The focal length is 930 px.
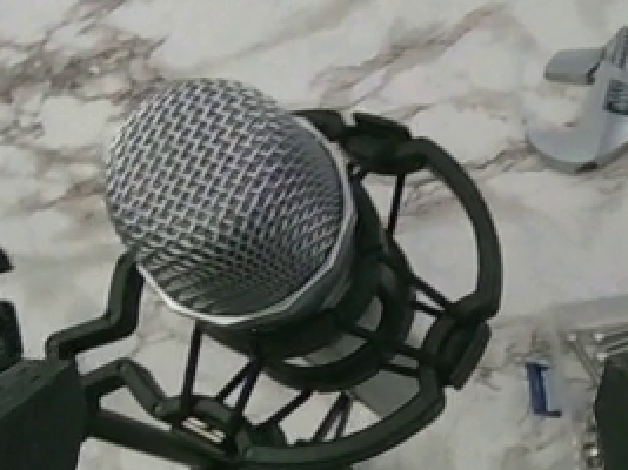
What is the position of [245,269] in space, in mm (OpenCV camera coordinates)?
(-13, 7, 180)

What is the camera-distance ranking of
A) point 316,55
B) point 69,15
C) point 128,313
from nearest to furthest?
point 128,313 < point 316,55 < point 69,15

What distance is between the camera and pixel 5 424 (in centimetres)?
12.0

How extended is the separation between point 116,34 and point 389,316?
1.636 ft

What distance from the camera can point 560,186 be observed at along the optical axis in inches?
20.73

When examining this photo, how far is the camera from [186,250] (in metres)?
0.175

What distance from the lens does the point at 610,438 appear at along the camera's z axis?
0.141 m

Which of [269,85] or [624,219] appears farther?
[269,85]

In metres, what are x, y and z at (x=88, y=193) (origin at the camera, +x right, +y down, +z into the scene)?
(-0.150, -0.027, 0.627)

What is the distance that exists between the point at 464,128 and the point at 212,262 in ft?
1.324

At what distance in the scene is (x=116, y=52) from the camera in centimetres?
66.3

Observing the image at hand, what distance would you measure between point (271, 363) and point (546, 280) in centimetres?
32.0

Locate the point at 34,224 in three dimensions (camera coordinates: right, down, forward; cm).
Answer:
(-18.7, -0.7, 63.2)

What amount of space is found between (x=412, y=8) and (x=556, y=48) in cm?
9.9

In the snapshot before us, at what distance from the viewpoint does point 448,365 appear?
0.705 feet

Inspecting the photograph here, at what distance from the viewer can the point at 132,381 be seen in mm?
236

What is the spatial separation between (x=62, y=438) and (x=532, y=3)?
0.500 meters

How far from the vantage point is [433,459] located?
1.623 feet

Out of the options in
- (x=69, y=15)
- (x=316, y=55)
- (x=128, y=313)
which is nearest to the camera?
(x=128, y=313)

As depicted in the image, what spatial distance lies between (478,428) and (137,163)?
0.357 metres

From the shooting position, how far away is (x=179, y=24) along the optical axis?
0.655m

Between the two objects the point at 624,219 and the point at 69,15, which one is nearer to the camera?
the point at 624,219

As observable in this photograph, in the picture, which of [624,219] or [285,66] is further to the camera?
[285,66]
